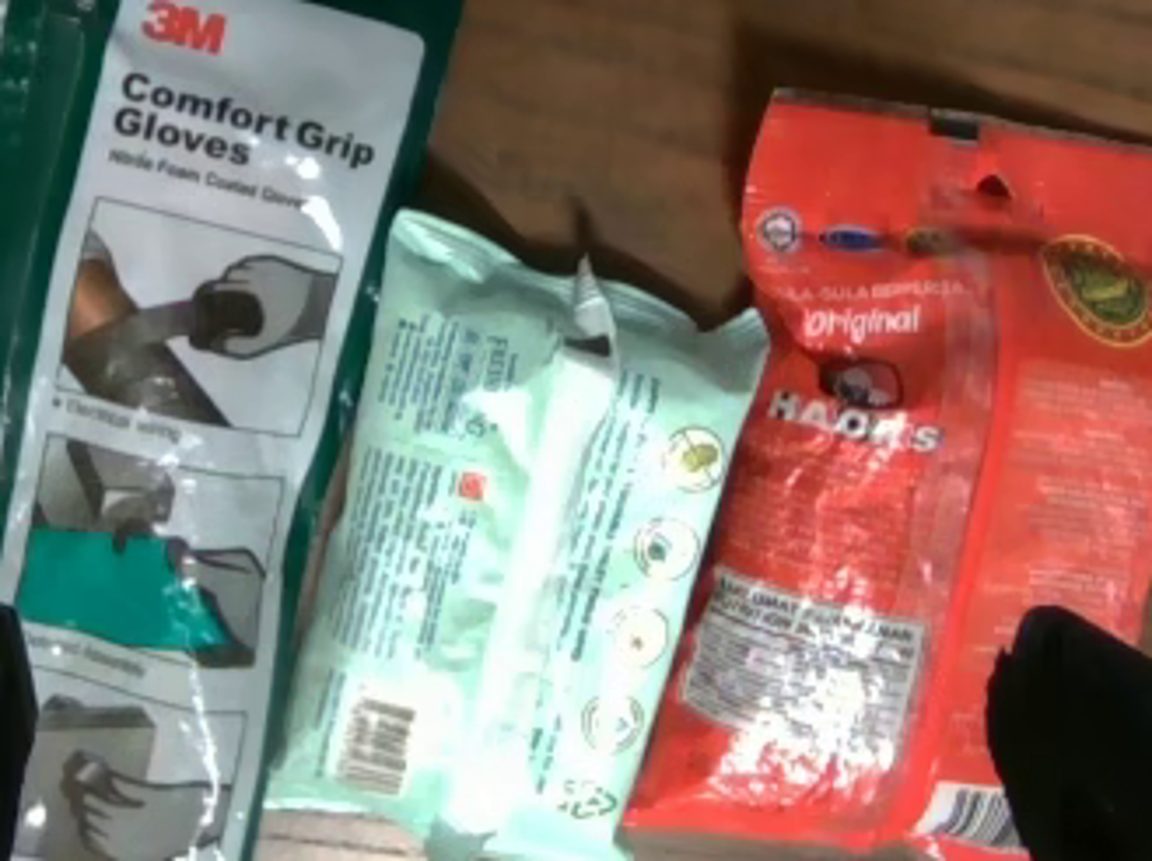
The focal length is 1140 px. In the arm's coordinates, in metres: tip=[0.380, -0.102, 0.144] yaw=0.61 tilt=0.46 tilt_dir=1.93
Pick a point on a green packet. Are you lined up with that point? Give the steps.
Green packet: pixel (554, 400)
Where the gripper would land: (419, 431)
Offset right in the image ≈ 0.027 m
Offset up in the image ≈ 0.007 m
Image right, in the arm's axes = (cos(yaw), sin(yaw)) = (cos(0.61), sin(0.61)) = (0.820, 0.573)
Image up, in the arm's axes = (-sin(yaw), cos(yaw)) = (-0.573, 0.820)
Move = offset right × image right + offset up × image up = 0.027 × (0.820, 0.573) + 0.007 × (-0.573, 0.820) = (0.018, 0.021) m
New position = tip + move = (0.380, -0.102) + (0.018, 0.021) = (0.398, -0.081) m
Distance to move = √(0.018² + 0.021²) = 0.028 m
Lined up (within 0.02 m)? 0.028 ≥ 0.02, so no
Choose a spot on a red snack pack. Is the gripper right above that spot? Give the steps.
Red snack pack: pixel (982, 253)
Where the gripper would land: (419, 431)
Offset right in the image ≈ 0.113 m
Offset up in the image ≈ 0.037 m
Image right, in the arm's axes = (cos(yaw), sin(yaw)) = (cos(0.61), sin(0.61)) = (0.820, 0.573)
Image up, in the arm's axes = (-sin(yaw), cos(yaw)) = (-0.573, 0.820)
Move = offset right × image right + offset up × image up = 0.113 × (0.820, 0.573) + 0.037 × (-0.573, 0.820) = (0.071, 0.095) m
New position = tip + move = (0.380, -0.102) + (0.071, 0.095) = (0.451, -0.007) m
Distance to move = √(0.071² + 0.095²) = 0.119 m
Lined up (within 0.02 m)? 0.119 ≥ 0.02, so no
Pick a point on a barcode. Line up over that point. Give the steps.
Barcode: pixel (968, 813)
Where the gripper would land: (419, 431)
Offset right in the image ≈ 0.113 m
Offset up in the image ≈ -0.079 m
Image right, in the arm's axes = (cos(yaw), sin(yaw)) = (cos(0.61), sin(0.61)) = (0.820, 0.573)
Image up, in the arm's axes = (-sin(yaw), cos(yaw)) = (-0.573, 0.820)
Move = offset right × image right + offset up × image up = 0.113 × (0.820, 0.573) + (-0.079) × (-0.573, 0.820) = (0.138, 0.000) m
New position = tip + move = (0.380, -0.102) + (0.138, 0.000) = (0.518, -0.102) m
Distance to move = √(0.138² + 0.000²) = 0.138 m
Already lined up (within 0.02 m)? 0.138 ≥ 0.02, so no
